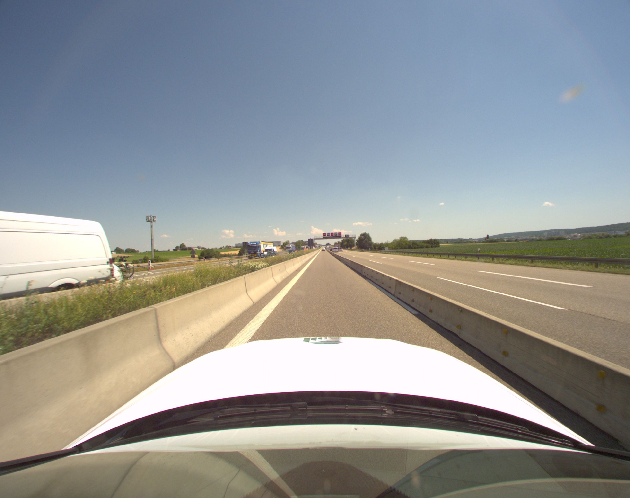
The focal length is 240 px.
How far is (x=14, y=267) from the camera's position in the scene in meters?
5.25

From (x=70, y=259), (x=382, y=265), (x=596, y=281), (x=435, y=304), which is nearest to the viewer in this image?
(x=435, y=304)

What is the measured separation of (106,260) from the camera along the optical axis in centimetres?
750

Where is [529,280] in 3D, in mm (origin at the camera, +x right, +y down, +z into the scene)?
(9154, 1406, 10260)

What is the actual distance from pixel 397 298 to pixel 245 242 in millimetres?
75372

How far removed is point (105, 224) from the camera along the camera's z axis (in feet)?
25.5

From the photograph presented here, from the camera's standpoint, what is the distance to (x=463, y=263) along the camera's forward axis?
20535mm

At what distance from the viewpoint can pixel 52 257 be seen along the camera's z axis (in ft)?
19.7

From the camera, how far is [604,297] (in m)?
6.75

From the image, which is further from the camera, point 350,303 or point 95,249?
point 95,249

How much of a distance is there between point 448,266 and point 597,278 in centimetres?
771

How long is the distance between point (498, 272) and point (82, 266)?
18.3 m

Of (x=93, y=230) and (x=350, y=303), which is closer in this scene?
(x=350, y=303)

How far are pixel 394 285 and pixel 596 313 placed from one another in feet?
14.4

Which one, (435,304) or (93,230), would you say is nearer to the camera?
(435,304)

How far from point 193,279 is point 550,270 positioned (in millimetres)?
18817

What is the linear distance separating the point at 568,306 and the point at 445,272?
7970 millimetres

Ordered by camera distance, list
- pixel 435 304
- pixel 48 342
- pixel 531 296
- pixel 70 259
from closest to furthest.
1. pixel 48 342
2. pixel 435 304
3. pixel 70 259
4. pixel 531 296

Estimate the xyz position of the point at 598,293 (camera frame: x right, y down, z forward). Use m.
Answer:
(8.68, 1.40, 7.32)

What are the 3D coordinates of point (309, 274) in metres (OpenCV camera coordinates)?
(-0.61, 1.60, 14.26)

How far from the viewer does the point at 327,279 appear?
1183 centimetres

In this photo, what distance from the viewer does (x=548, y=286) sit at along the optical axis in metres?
8.63

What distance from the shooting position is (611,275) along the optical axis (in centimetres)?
1125
